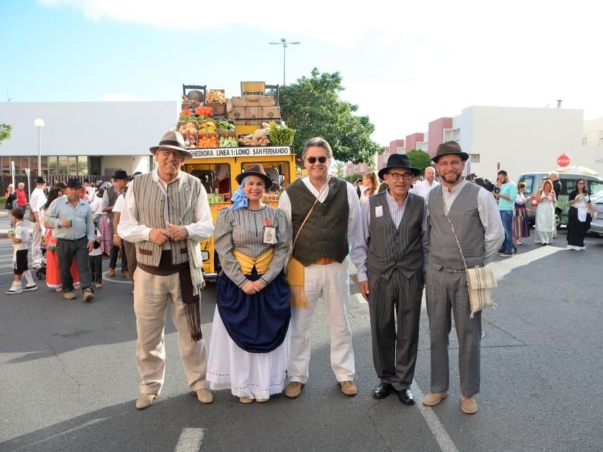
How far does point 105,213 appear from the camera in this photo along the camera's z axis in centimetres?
1032

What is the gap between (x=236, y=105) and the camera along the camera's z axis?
32.6 ft

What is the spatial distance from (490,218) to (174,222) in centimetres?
245

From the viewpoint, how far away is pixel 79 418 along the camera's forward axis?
12.9 feet

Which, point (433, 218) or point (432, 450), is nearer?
point (432, 450)

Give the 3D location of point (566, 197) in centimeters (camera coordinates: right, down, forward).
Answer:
(871, -92, 1708)

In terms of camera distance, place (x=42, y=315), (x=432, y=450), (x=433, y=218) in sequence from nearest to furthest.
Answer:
1. (x=432, y=450)
2. (x=433, y=218)
3. (x=42, y=315)

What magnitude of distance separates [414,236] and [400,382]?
3.89 ft

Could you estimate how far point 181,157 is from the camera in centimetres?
426

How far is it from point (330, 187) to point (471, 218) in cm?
114

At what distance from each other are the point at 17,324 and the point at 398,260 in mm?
5123

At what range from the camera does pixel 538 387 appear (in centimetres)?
437

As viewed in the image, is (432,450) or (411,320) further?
(411,320)

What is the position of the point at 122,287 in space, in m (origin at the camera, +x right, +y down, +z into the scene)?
(-3.04, 1.05, 9.00)

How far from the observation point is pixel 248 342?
408cm

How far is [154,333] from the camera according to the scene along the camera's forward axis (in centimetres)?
423

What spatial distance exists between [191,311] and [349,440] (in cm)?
160

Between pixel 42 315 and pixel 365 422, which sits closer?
pixel 365 422

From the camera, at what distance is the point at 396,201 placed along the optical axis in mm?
4203

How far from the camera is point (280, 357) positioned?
4274 mm

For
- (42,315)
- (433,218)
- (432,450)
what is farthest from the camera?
(42,315)

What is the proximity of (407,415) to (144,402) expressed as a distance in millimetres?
2018

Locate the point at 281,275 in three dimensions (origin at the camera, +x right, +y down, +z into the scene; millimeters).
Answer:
(-159, 398, 4258)
